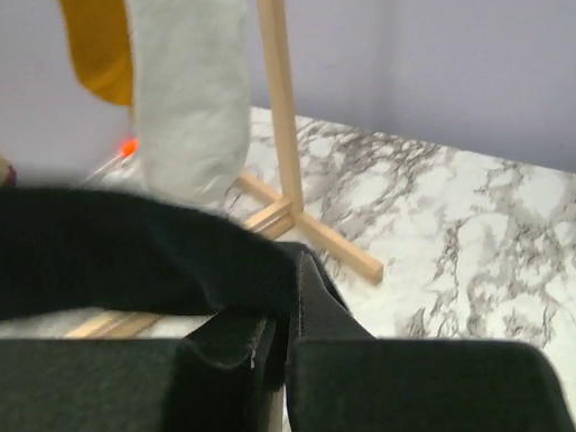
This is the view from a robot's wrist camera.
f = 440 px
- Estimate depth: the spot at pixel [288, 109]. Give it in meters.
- 0.436 meters
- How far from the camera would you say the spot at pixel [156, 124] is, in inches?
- 8.4 inches
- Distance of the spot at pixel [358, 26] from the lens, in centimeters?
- 63.5 centimeters
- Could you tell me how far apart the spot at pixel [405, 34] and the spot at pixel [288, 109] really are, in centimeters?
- 28.3 centimeters
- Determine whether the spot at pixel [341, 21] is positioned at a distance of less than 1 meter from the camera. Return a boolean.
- True
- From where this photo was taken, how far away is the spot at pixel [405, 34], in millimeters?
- 608 millimeters
